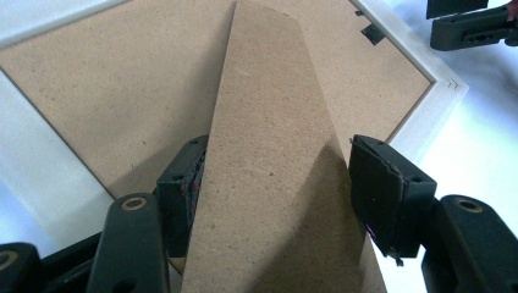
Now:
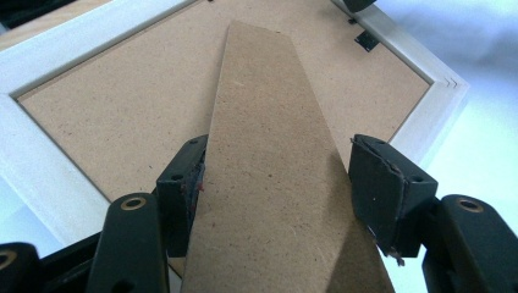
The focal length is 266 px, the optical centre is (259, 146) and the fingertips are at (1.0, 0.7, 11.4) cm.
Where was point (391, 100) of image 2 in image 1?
[395, 95]
